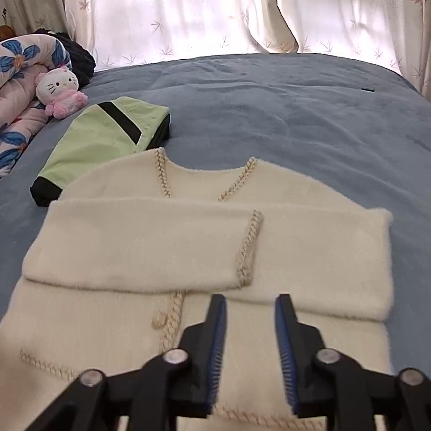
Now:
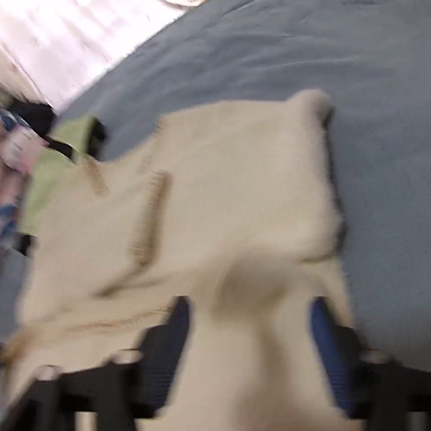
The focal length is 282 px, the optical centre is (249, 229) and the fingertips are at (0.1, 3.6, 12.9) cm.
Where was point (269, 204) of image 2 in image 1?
[354, 278]
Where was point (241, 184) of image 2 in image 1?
[331, 255]
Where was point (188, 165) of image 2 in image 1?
[281, 218]
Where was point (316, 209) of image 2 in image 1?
[385, 294]
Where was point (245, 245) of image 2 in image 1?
[333, 299]
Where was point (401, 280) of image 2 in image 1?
[415, 346]
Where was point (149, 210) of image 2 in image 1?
[251, 241]
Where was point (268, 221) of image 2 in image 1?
[353, 289]
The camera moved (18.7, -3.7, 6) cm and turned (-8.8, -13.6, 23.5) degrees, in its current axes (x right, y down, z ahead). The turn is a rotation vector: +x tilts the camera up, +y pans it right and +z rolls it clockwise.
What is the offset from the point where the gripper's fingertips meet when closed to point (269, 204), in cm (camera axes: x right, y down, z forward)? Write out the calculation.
In image 1: (354, 278)
Lens distortion: small
With the camera's turn undone = (354, 278) rotated by (8.8, 13.6, -23.5) degrees = (441, 172)
Parallax in x = 441 - 269 = 172 px
Pixels from centre = 441 - 249 = 192 px
Depth = (focal length · move right - pixels from centre · move ahead) / parallax = (282 · 18.7 - 192 · 6) / 172 = (5273.4 - 1152) / 172 = 4121.4 / 172 = 24.0 cm
Right of the camera = (x - centre x) · depth / focal length = (269 - 249) · 24.0 / 282 = 1.7 cm
Down from the camera = (y - centre y) · depth / focal length = (204 - 229) · 24.0 / 282 = -2.1 cm
Offset = (right, down, depth) - fingertips = (1.7, -2.1, 24.0) - (0.1, 3.6, 12.9) = (1.6, -5.7, 11.1) cm
If I closed now, would that point be between the fingertips? no
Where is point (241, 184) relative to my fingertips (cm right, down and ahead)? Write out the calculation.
In image 1: (331, 255)
Lens distortion: small
With the camera's turn undone = (331, 255) rotated by (8.8, 13.6, -23.5) degrees = (405, 159)
Parallax in x = 405 - 241 = 164 px
Pixels from centre = 405 - 249 = 156 px
Depth = (focal length · move right - pixels from centre · move ahead) / parallax = (282 · 18.7 - 156 · 6) / 164 = (5273.4 - 936) / 164 = 4337.4 / 164 = 26.4 cm
Right of the camera = (x - centre x) · depth / focal length = (241 - 249) · 26.4 / 282 = -0.7 cm
Down from the camera = (y - centre y) · depth / focal length = (184 - 229) · 26.4 / 282 = -4.2 cm
Offset = (right, down, depth) - fingertips = (-0.7, -4.2, 26.4) - (0.1, 3.6, 12.9) = (-0.8, -7.8, 13.5) cm
If I closed now, would that point be between the fingertips? no
